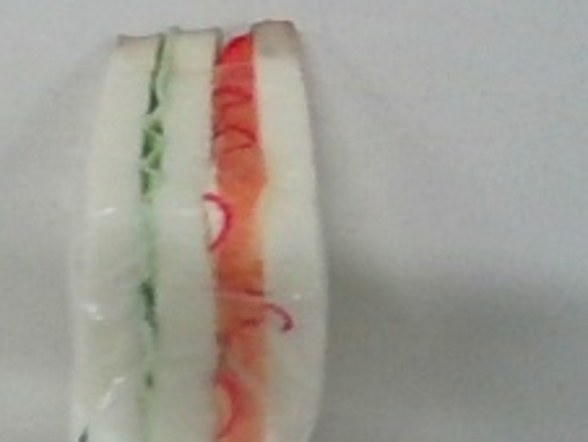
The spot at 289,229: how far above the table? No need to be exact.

roughly 6 cm

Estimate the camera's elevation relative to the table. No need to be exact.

roughly 26 cm

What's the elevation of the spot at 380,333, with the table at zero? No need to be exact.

roughly 0 cm

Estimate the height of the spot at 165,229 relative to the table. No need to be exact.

roughly 6 cm

